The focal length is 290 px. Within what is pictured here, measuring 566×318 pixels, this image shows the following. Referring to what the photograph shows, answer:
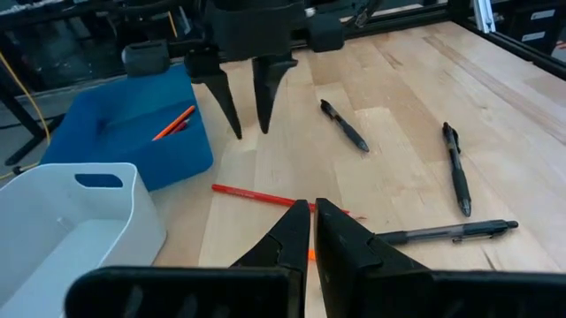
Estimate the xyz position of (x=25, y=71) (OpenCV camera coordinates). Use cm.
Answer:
(-277.0, -95.8, 301.7)

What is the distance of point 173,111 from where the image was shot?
0.510 meters

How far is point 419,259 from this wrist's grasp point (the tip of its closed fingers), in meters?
0.165

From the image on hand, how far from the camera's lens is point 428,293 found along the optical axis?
0.116 feet

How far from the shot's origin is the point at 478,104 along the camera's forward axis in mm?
375

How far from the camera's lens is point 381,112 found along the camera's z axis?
0.399 meters

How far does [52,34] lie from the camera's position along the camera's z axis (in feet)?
9.586

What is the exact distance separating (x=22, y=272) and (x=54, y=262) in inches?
0.94

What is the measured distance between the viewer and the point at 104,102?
49.7 centimetres

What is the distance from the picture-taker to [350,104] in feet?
1.402

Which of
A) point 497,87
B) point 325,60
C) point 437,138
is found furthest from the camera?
point 325,60

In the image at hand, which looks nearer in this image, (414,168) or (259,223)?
(259,223)

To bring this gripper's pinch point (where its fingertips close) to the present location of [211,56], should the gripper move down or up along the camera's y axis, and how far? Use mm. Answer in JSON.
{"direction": "up", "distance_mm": 105}

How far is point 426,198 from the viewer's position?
27.4 cm

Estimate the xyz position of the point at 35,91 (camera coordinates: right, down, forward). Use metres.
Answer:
(-2.772, -0.783, 3.143)

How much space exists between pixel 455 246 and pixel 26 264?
396 millimetres

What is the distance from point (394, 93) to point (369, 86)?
46mm

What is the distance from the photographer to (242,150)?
1.264 feet

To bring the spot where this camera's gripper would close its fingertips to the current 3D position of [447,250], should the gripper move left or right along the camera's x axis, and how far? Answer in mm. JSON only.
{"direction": "right", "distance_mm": 121}

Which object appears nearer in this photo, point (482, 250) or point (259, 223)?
point (482, 250)

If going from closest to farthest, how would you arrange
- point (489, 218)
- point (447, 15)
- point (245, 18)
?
point (245, 18), point (489, 218), point (447, 15)

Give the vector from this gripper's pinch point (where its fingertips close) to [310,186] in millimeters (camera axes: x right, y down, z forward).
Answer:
(17, 8, 202)

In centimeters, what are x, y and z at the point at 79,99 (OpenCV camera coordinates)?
(-33.8, -10.3, 46.5)

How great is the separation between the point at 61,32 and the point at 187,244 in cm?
373.0

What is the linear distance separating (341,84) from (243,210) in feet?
0.958

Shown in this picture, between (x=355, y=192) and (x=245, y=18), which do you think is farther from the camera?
(x=355, y=192)

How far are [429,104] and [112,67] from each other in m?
3.630
